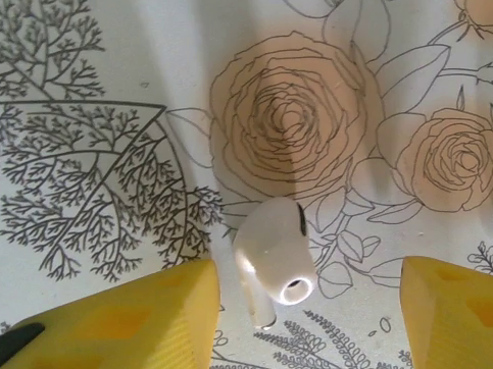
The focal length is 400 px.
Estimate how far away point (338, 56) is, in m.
0.09
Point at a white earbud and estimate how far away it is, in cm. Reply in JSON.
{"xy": [275, 258], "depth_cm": 8.5}
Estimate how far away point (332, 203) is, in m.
0.10
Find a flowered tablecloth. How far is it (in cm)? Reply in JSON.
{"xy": [100, 35], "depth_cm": 8.5}
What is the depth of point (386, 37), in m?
0.09
